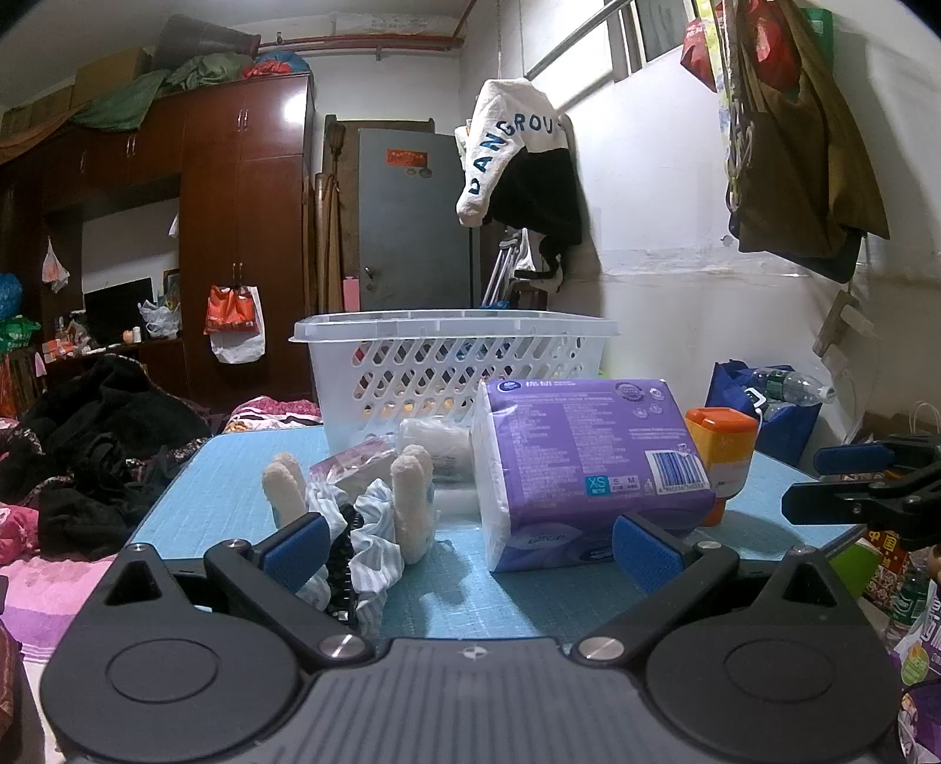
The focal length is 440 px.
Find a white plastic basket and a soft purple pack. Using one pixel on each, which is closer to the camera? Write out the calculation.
White plastic basket: pixel (453, 359), depth: about 34.6 cm
Soft purple pack: pixel (588, 465), depth: about 20.9 cm
Comparison: 20.9 < 34.6
Closer to the camera: soft purple pack
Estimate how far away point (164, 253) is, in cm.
232.1
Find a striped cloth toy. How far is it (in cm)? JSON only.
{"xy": [376, 512], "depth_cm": 21.1}
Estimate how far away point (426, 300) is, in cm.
281.6
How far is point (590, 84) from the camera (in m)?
1.216
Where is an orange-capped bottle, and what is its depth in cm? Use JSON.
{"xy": [720, 453], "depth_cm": 25.3}
